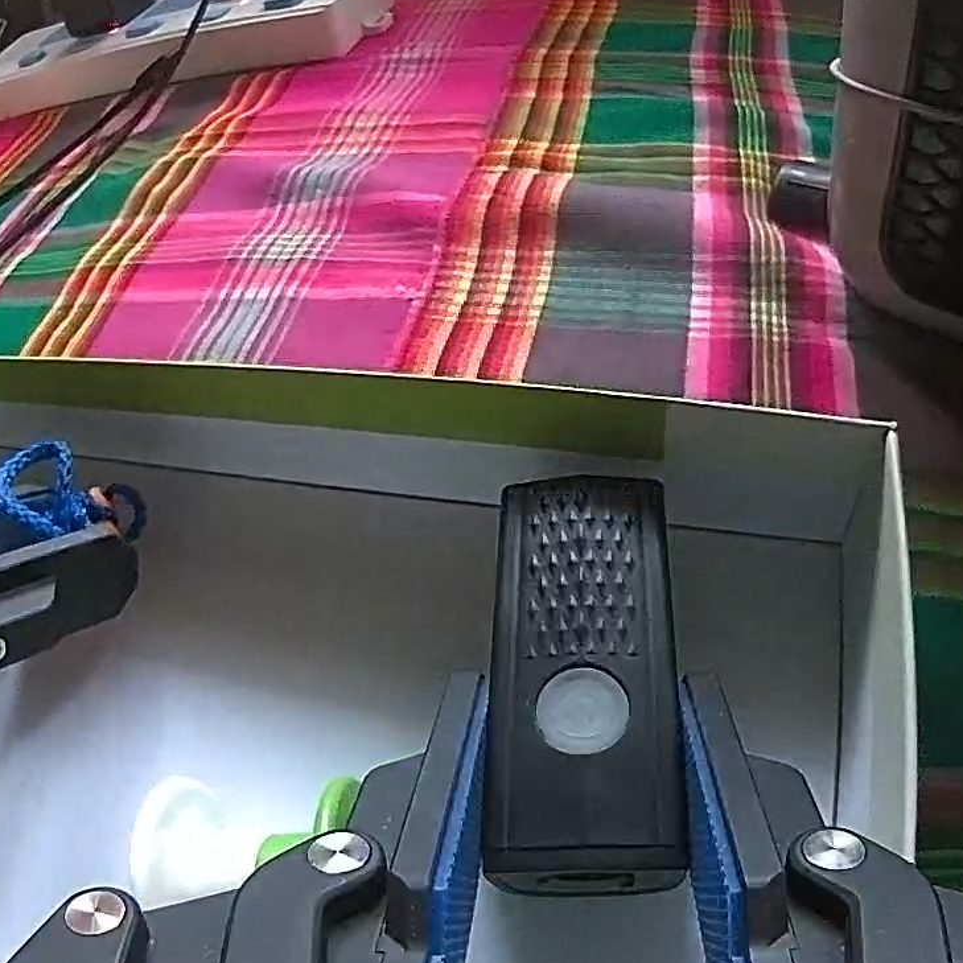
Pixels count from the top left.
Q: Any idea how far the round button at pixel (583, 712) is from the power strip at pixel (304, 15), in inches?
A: 12.3 in
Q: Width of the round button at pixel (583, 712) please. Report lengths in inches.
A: 0.5 in
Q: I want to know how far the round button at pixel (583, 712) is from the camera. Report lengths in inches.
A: 4.3 in
